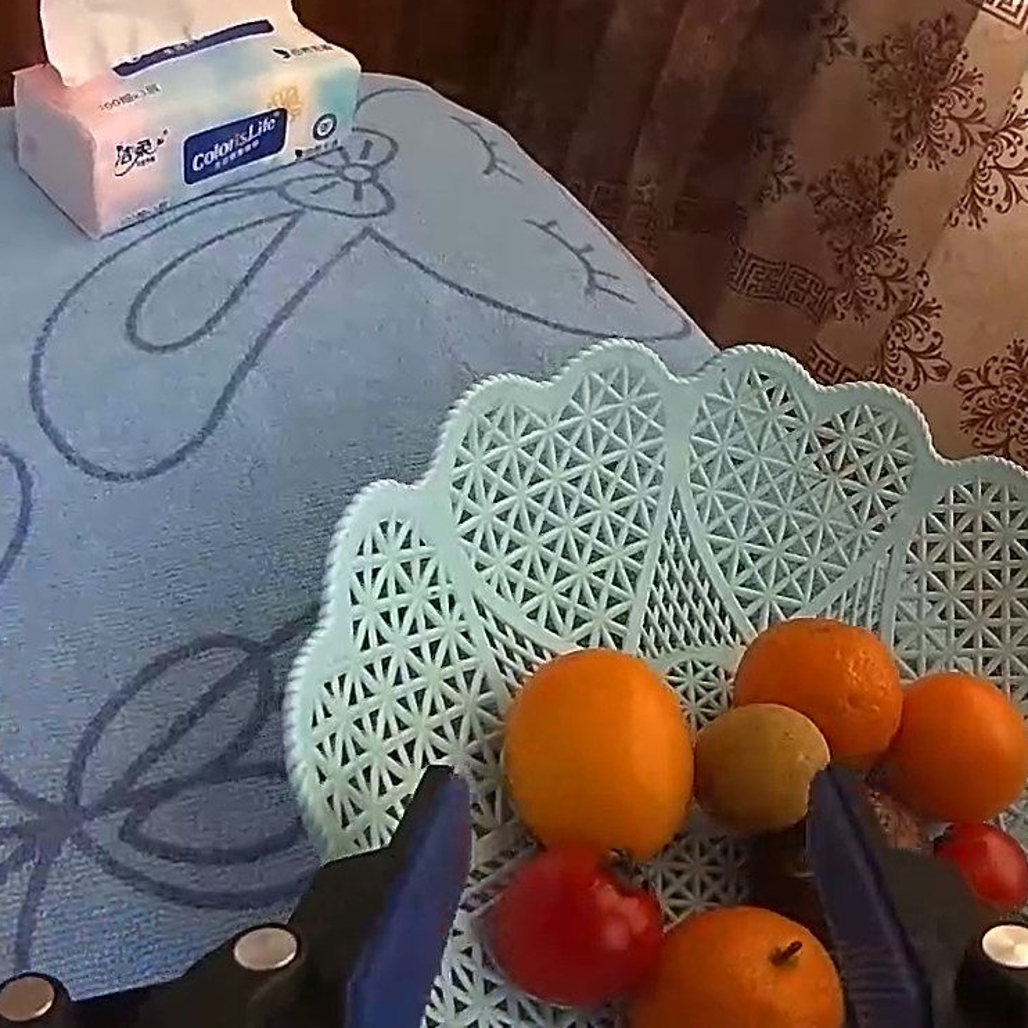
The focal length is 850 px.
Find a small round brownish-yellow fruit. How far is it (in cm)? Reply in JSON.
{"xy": [758, 761], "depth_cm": 16.2}
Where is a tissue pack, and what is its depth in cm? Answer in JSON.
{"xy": [180, 79], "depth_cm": 24.4}
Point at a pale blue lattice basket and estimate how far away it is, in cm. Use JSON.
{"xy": [628, 504], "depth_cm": 21.3}
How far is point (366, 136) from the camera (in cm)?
34.0
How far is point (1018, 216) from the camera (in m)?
0.51
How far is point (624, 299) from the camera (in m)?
0.32
